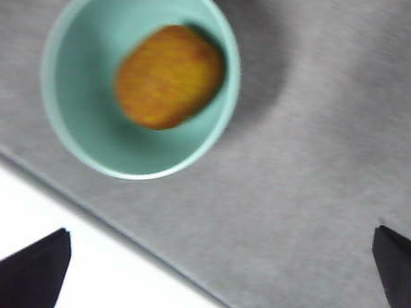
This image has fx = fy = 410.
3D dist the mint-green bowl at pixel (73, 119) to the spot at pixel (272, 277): 16.9cm
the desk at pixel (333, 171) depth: 26.8cm
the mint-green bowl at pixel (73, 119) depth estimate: 26.2cm
